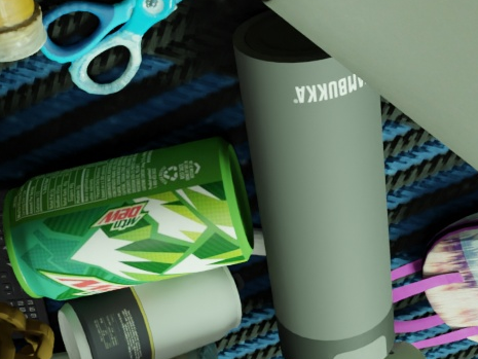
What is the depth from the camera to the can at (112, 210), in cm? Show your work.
Edges: (6, 249), (248, 199)
Actual size across the view ~ 16.0 cm
Size in the image = sqrt((248 - 6)**2 + (249 - 199)**2) = 247 px
Focal length ~ 940 px
Distance from the camera = focal length * actual size / size in the image = 940 * 16.0 / 247 = 60.9 cm
